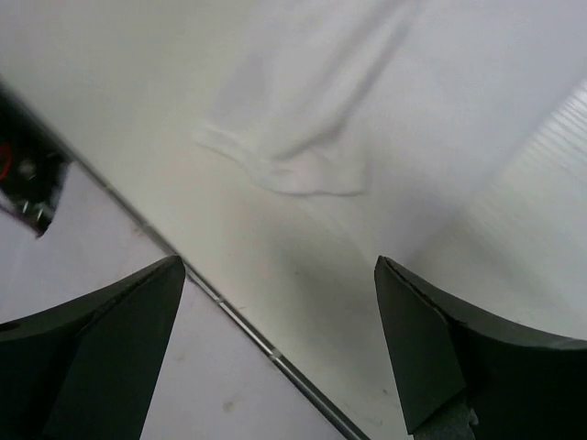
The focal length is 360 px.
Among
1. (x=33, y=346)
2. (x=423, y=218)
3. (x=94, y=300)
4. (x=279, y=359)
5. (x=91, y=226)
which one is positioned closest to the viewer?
(x=33, y=346)

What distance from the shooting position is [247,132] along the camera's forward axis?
0.26 meters

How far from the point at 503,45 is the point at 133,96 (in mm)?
263

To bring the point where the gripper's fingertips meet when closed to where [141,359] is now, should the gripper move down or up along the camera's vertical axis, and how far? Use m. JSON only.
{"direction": "down", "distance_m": 0.025}

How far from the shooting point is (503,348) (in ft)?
0.20

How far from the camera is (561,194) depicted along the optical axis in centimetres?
18.8

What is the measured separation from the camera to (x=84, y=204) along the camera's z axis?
0.34m

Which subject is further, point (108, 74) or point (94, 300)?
point (108, 74)

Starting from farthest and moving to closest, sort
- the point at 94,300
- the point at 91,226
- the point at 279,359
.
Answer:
the point at 91,226 > the point at 279,359 > the point at 94,300

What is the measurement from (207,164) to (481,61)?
0.634 ft

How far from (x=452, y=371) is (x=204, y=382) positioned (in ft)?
1.00

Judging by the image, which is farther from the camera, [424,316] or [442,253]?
[442,253]

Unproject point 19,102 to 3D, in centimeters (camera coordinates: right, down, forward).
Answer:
(-27.3, -12.3, 35.4)

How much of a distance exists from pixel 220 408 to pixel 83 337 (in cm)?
29.7

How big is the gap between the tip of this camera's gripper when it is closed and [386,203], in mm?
107

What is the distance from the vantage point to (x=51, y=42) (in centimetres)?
31.5

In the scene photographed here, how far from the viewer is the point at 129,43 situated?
0.28m

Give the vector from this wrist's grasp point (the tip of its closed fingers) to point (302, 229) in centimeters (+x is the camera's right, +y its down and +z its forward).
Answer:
(1.2, -1.4, 10.8)

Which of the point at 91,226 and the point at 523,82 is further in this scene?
the point at 91,226

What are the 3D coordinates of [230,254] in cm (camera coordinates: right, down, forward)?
(-5.1, 2.3, 29.0)

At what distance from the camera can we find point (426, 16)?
0.19m

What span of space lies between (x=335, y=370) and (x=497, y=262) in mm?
142

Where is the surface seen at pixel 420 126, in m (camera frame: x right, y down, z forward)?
(0.074, -0.058, 0.209)

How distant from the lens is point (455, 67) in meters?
0.19

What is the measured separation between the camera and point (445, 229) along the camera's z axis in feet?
0.71

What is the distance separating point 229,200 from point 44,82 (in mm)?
222

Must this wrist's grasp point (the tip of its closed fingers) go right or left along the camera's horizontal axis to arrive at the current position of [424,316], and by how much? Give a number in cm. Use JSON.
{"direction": "right", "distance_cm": 4.1}
